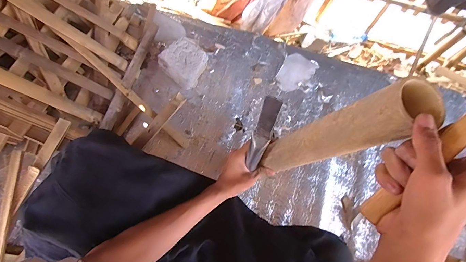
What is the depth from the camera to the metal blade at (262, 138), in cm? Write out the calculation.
Opposite edges: (275, 97), (250, 171)
Real size across the line of sight ≈ 15.8 cm
Size in pixels = √((275 − 250)² + (171 − 97)²) = 78 px
Focal length ≈ 270 px
Depth = focal length × real size / size in pixels = 270 × 15.8 / 78 = 54.7 cm
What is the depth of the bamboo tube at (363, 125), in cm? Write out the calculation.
Opposite edges: (261, 160), (443, 101)
Real size across the line of sight ≈ 31.7 cm
Size in pixels = √((443 − 261)² + (160 − 101)²) = 191 px
Depth = focal length × real size / size in pixels = 270 × 31.7 / 191 = 44.8 cm
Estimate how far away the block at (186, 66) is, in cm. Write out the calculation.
Opposite edges: (161, 52), (196, 84)
Real size across the line of sight ≈ 15.0 cm
Size in pixels = √((196 − 161)² + (84 − 52)²) = 47 px
Depth = focal length × real size / size in pixels = 270 × 15.0 / 47 = 86.2 cm
